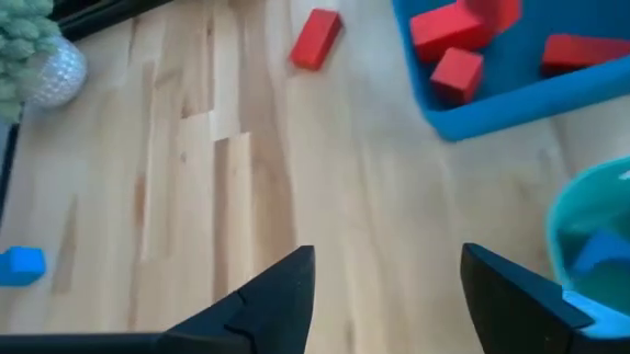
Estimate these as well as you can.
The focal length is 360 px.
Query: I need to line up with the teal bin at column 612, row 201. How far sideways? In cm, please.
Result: Right by 15.3 centimetres.
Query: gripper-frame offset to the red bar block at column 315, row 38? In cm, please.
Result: Left by 5.3 centimetres; up by 8.1 centimetres; forward by 28.8 centimetres.
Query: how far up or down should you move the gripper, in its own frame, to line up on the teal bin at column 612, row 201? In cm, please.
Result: Down by 2.5 centimetres.
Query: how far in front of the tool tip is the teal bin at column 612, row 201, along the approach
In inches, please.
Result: 4.6 inches.
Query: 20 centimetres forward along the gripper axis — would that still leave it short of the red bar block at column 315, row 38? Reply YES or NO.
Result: YES.
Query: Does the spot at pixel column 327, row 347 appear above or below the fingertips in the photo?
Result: Below.
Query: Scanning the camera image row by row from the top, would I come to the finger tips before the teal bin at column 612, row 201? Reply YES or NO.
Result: NO.
